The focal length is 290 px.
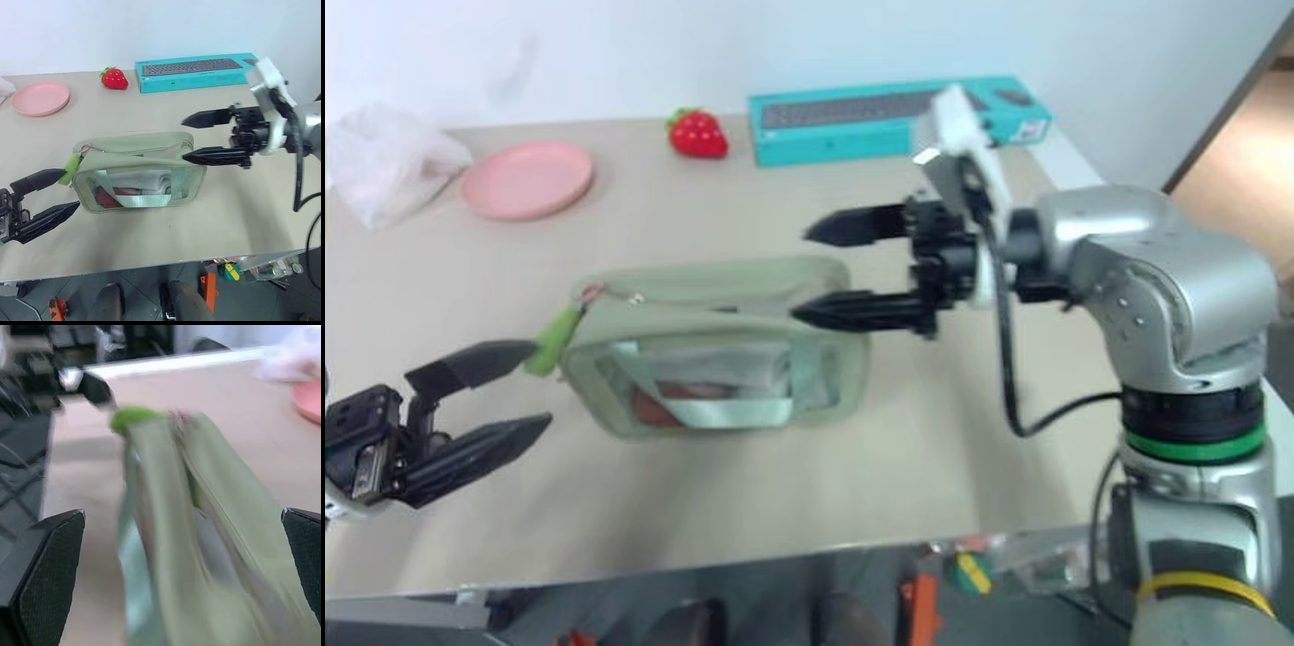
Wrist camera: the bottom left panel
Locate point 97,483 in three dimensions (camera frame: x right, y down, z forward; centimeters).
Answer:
(-9.2, -0.2, 42.2)

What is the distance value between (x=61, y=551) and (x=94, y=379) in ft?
0.878

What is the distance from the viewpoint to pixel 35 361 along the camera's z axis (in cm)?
28.5

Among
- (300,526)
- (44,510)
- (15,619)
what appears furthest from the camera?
(44,510)

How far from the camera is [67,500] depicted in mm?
399

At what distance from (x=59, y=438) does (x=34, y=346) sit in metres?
0.245

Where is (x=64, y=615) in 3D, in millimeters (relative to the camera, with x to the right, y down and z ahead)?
(-27, 37, 81)

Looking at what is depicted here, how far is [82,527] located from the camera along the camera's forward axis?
102mm

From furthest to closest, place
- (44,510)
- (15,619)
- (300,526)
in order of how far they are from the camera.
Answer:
1. (44,510)
2. (300,526)
3. (15,619)

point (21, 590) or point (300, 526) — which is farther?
point (300, 526)

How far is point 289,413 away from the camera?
556 mm

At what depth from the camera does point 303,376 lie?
0.683 metres

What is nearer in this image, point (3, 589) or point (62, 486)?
point (3, 589)

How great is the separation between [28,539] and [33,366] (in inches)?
10.42

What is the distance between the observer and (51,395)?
0.298m

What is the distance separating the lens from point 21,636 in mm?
60

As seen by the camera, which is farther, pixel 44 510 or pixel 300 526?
pixel 44 510

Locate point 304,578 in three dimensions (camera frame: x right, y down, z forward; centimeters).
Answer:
(4.5, 2.9, 9.1)

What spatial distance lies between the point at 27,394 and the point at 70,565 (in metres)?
0.256

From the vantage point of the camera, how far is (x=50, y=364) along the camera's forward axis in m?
0.290

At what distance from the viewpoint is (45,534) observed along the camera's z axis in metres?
0.075
